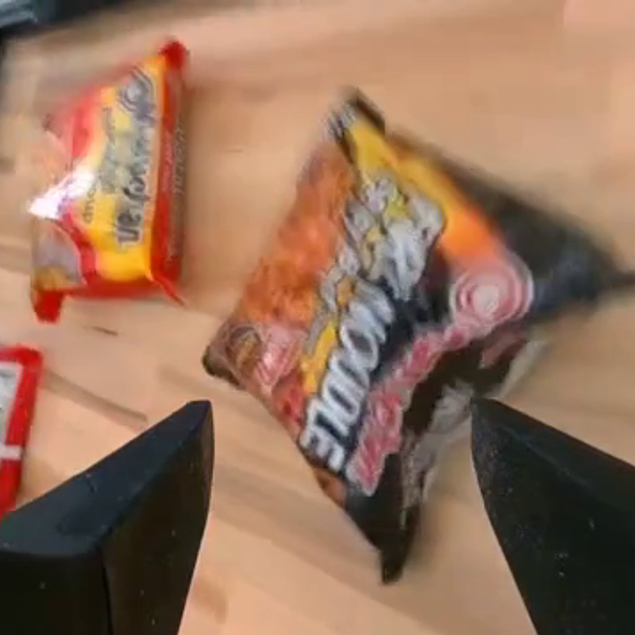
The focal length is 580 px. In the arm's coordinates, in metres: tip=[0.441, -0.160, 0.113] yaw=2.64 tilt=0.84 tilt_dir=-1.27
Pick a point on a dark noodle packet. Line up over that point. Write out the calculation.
Dark noodle packet: pixel (415, 384)
Going straight down, the gripper lands at: (535, 425)
Error right in the picture: about -0.026 m
Error up in the picture: about 0.013 m
Picture right, in the arm's axes = (cos(yaw), sin(yaw)) = (cos(2.64), sin(2.64)) = (-0.877, 0.481)
Picture up, in the arm's axes = (-sin(yaw), cos(yaw)) = (-0.481, -0.877)
Move = error right * picture right + error up * picture up = -0.026 * (-0.877, 0.481) + 0.013 * (-0.481, -0.877) = (0.017, -0.024) m
Target = tip + move = (0.441, -0.160) + (0.017, -0.024) = (0.458, -0.184) m
Length of the move = sqrt(0.017^2 + (-0.024)^2) = 0.029 m
Lined up already (within 0.02 m)? 0.029 >= 0.02, so no
